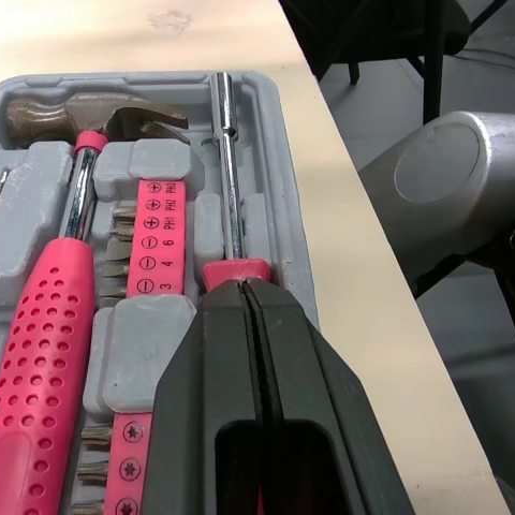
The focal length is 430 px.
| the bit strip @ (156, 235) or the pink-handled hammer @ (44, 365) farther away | The bit strip. |
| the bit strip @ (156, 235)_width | 1.4 centimetres. |
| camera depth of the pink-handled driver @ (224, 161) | 14.0 centimetres. |
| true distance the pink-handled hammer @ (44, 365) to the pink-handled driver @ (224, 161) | 8.2 centimetres. |
